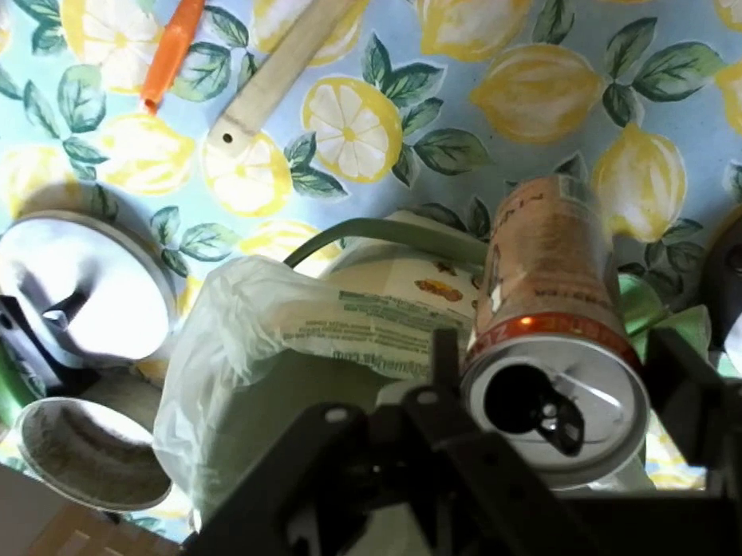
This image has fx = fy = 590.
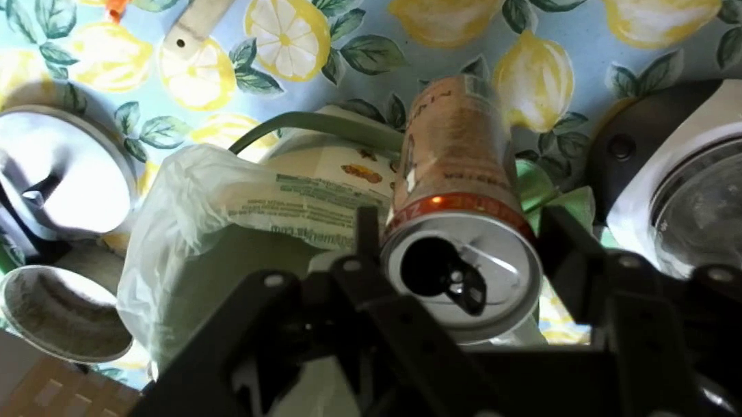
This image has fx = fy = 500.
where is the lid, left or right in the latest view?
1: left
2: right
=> 1
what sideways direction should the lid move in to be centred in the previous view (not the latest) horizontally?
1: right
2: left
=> 1
